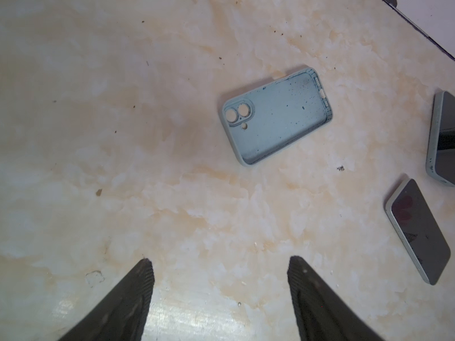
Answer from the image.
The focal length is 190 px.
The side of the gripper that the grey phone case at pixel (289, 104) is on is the right.
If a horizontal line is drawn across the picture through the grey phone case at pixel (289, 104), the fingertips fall below it.
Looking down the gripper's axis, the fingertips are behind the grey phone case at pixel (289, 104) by 18.5 centimetres.
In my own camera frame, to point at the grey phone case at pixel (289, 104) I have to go up.
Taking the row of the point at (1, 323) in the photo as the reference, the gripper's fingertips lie above it.
